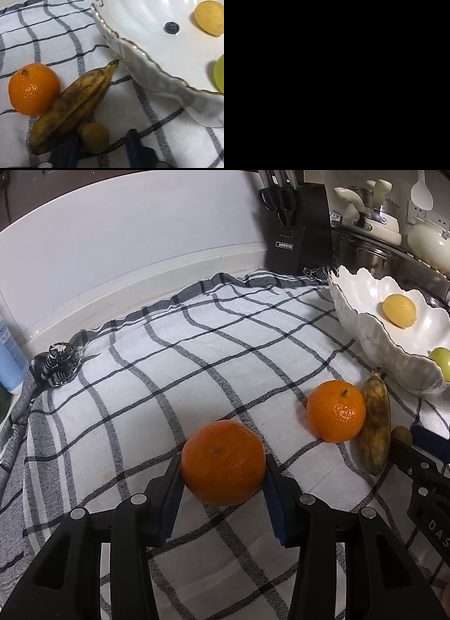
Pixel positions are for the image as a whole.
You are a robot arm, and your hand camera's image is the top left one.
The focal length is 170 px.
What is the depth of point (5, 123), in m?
0.14
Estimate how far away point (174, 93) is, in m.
0.10
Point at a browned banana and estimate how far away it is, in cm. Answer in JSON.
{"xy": [75, 101], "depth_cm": 12.5}
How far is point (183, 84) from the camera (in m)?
0.09
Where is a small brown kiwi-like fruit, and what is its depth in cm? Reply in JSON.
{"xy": [94, 137], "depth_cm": 11.4}
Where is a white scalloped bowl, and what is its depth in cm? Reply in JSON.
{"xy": [127, 10], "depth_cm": 21.0}
